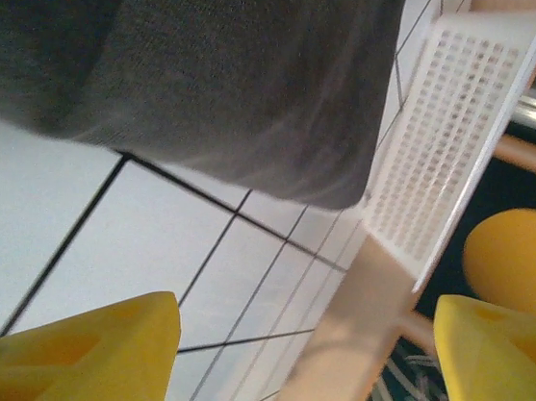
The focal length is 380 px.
### How far away along the pointing direction is the dark fabric at <232, 60> from the gripper fingertips, in cm? Leave out the unit.
3.9

### Vertical misalignment, gripper frame, to the dark fabric at <232, 60>: how much and which way, in cm?
up by 5.3

### How far left or right should I steer the arm to line up with the dark fabric at <232, 60>, in cm?
left by 2.0

